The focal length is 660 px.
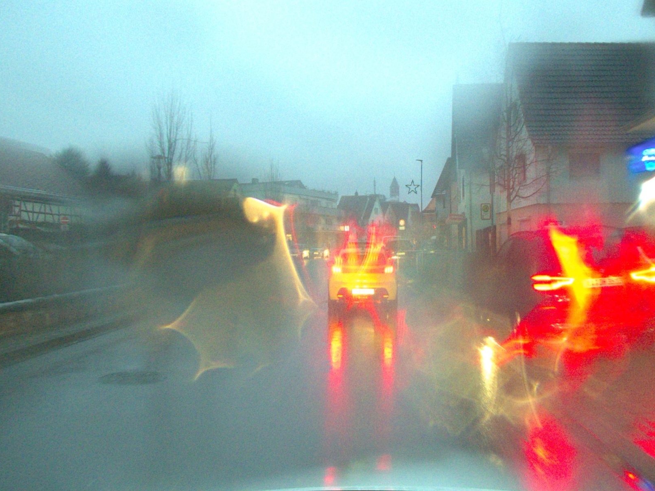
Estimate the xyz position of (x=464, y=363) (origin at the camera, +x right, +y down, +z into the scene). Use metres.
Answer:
(1.81, 1.48, 8.67)

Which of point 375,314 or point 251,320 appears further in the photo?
point 375,314

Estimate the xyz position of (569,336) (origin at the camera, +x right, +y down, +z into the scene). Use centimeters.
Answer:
(305, 109, 819)

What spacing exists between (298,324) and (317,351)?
352cm

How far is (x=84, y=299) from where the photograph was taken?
488 inches

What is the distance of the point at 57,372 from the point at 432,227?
6191 cm

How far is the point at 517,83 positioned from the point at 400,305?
213 inches

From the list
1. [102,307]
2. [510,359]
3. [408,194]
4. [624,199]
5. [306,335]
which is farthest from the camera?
[408,194]

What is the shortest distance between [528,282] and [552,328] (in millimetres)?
755

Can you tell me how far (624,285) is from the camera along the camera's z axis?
313 inches

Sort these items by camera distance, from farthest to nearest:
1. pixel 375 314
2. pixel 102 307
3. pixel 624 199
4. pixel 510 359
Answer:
pixel 624 199, pixel 375 314, pixel 102 307, pixel 510 359

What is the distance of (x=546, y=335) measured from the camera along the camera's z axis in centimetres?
839

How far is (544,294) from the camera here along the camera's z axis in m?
8.34

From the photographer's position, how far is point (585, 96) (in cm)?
2753

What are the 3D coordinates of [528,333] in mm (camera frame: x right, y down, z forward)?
(2772, 1154, 9004)

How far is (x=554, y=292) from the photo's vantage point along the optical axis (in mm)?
8296

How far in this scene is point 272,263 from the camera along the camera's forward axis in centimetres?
5364

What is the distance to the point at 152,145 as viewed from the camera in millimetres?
21573

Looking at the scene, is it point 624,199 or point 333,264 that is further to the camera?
point 624,199

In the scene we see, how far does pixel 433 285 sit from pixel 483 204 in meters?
10.5

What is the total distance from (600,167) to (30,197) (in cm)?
4227

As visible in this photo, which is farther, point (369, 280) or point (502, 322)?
point (369, 280)

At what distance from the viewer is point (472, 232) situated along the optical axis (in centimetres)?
3863
